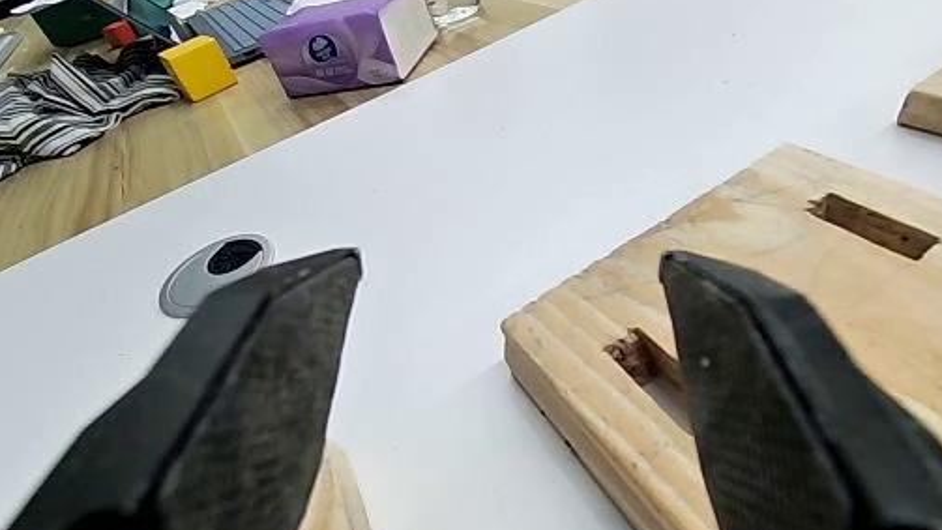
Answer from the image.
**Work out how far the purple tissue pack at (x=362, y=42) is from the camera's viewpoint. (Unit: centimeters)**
~45 cm

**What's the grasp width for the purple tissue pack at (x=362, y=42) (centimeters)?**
~7 cm

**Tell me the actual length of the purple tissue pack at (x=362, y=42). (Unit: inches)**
~6 in

